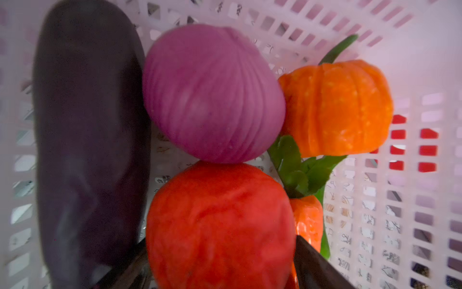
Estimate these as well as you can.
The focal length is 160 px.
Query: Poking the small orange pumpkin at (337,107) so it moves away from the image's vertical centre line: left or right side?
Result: left
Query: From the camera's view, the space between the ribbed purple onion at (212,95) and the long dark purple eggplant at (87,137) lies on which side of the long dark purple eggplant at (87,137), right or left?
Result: right
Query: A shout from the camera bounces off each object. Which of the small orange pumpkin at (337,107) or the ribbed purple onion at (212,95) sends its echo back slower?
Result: the small orange pumpkin
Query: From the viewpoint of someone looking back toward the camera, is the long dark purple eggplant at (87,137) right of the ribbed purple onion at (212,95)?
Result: yes
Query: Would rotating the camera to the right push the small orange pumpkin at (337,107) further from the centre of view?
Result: no
